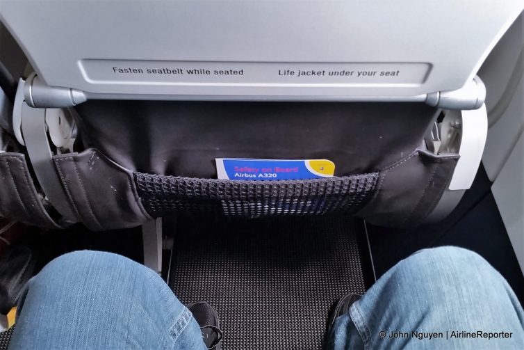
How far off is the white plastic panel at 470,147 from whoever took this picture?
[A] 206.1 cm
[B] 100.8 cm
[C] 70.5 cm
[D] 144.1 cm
C
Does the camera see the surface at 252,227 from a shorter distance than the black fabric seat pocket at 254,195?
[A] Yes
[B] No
B
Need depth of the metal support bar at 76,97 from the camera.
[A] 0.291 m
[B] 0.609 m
B
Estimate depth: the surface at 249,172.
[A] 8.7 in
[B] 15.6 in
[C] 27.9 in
C
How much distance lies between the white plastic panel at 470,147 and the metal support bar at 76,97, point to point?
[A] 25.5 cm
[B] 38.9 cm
B
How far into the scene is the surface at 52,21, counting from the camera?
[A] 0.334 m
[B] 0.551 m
B
